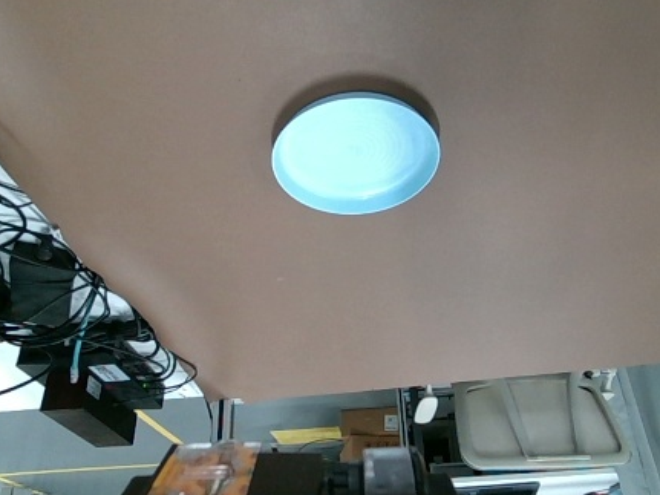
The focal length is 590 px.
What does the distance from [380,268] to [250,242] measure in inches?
7.82

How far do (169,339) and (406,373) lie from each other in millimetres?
485

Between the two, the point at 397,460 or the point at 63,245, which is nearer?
the point at 397,460

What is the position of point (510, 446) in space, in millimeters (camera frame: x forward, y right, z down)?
(1596, 496, 547)

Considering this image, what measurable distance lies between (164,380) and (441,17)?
924mm

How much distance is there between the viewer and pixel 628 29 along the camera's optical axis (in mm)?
555

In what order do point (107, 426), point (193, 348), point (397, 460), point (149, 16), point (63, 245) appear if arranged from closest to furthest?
point (397, 460), point (149, 16), point (63, 245), point (193, 348), point (107, 426)

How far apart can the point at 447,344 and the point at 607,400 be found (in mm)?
790

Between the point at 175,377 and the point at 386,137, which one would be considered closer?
the point at 386,137

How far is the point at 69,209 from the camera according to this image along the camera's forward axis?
29.60 inches

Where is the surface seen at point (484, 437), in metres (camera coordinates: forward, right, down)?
(1.624, 0.431, 0.530)

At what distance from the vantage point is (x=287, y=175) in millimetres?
692

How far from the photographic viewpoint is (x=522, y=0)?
527 mm

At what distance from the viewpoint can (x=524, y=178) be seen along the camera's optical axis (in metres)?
0.722

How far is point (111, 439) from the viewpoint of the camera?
1.234 m

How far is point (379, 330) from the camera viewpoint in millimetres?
1054

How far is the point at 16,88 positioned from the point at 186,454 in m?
0.558

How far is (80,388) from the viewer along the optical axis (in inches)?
43.24

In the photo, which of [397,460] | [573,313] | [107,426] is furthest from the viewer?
[107,426]

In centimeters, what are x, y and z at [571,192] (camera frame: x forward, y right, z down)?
(74.7, 30.4, -6.9)

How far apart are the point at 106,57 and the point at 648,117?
561 mm

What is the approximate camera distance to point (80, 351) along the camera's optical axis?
3.459ft

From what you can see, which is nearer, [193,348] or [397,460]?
[397,460]
